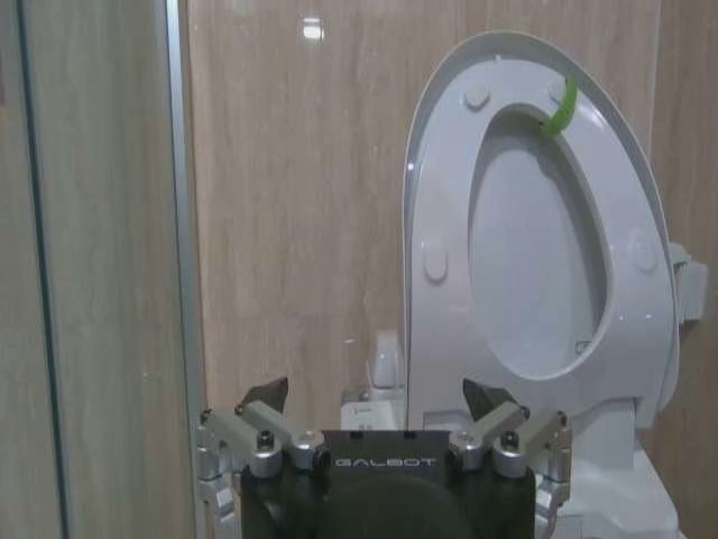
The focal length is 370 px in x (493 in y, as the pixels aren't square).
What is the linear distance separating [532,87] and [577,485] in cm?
45.6

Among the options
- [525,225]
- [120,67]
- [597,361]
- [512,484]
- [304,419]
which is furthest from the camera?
[304,419]

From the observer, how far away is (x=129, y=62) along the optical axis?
2.334 feet

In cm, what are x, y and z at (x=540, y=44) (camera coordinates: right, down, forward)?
(29.1, -28.3, 59.1)

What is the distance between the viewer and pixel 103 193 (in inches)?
28.57

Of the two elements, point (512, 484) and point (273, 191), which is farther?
point (273, 191)

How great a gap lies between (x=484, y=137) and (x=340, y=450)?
0.49 m

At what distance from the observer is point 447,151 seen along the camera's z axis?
1.743ft

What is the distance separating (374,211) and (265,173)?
250mm

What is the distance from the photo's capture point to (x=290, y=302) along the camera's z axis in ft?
2.70

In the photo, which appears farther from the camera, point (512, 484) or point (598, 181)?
point (598, 181)

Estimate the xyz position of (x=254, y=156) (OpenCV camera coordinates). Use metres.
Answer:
(-0.239, -0.196, 0.803)

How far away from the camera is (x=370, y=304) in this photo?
2.769 feet

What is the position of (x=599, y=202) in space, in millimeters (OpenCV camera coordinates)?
(345, -79, 525)

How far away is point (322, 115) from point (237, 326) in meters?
0.40

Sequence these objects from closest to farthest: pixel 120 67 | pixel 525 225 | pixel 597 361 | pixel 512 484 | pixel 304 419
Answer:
pixel 512 484
pixel 597 361
pixel 525 225
pixel 120 67
pixel 304 419

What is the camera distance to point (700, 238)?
2.567 feet

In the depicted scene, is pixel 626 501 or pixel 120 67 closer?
pixel 626 501

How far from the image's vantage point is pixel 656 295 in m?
0.50

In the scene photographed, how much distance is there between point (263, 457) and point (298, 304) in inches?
27.58

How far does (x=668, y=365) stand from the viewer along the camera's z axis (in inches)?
20.57

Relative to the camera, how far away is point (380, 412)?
2.061 feet

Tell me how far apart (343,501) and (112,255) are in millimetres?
790
